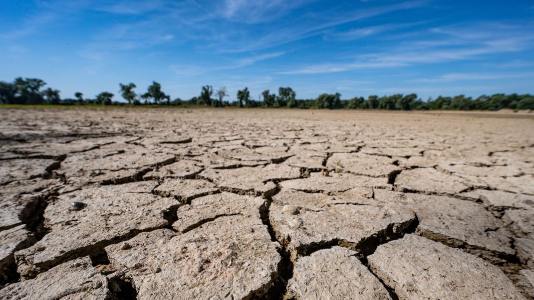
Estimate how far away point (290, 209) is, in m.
1.139
